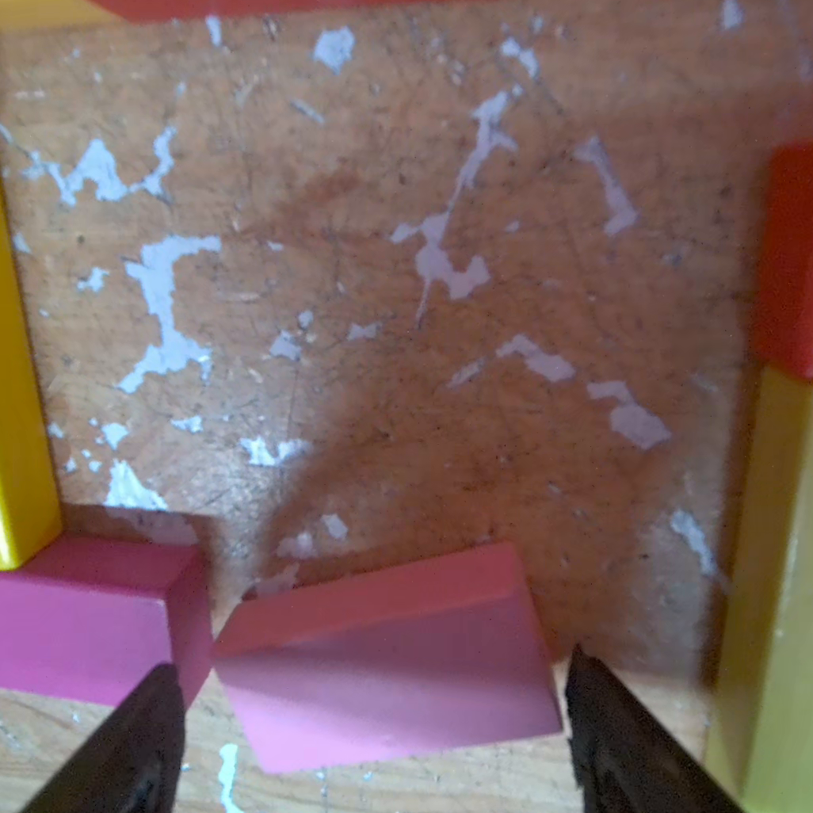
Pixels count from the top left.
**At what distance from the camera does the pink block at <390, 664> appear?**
Roughly 3.7 in.

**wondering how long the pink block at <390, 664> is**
Roughly 2.3 in.

